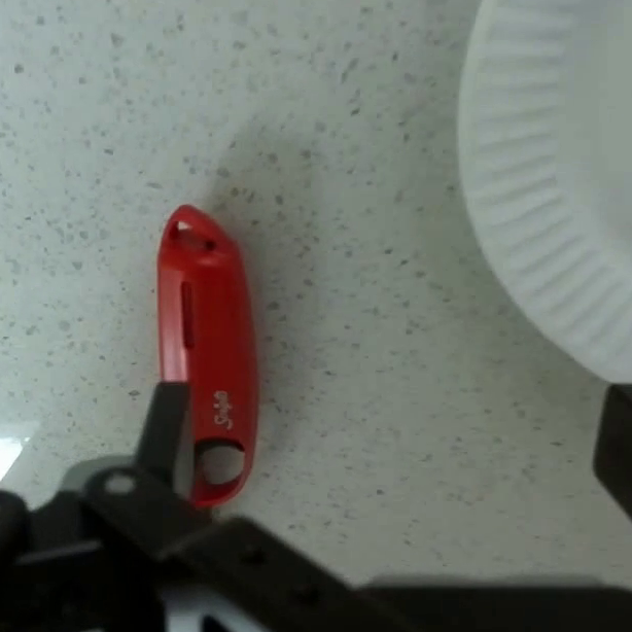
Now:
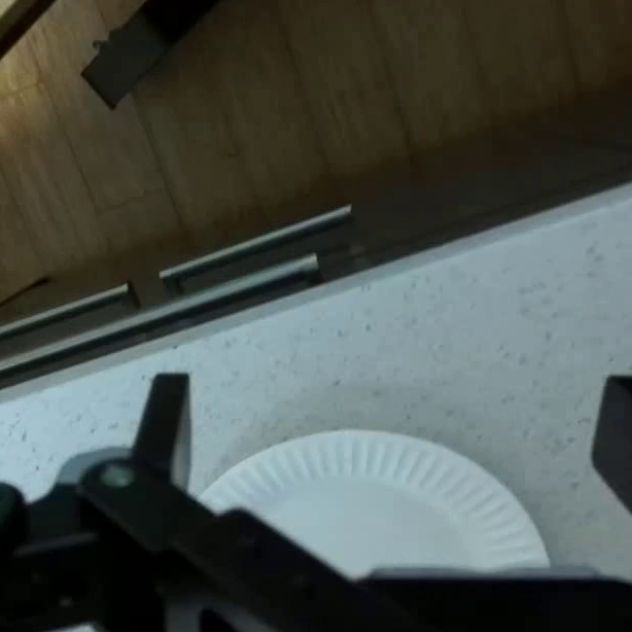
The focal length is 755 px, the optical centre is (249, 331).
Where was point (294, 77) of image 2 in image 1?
out of view
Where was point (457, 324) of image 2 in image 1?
out of view
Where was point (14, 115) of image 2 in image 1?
out of view
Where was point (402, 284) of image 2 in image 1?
out of view
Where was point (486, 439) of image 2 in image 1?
out of view
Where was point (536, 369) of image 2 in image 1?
out of view
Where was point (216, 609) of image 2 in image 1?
on the gripper
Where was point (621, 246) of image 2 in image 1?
out of view
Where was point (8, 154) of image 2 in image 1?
out of view
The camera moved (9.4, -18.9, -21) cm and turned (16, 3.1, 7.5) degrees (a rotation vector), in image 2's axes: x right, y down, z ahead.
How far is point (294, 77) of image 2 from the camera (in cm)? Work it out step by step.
Same point in image 1: out of view, so can't triangulate
Depth ≈ 127.6 cm
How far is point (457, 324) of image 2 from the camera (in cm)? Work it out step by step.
Same point in image 1: out of view, so can't triangulate
Depth ≈ 39.5 cm
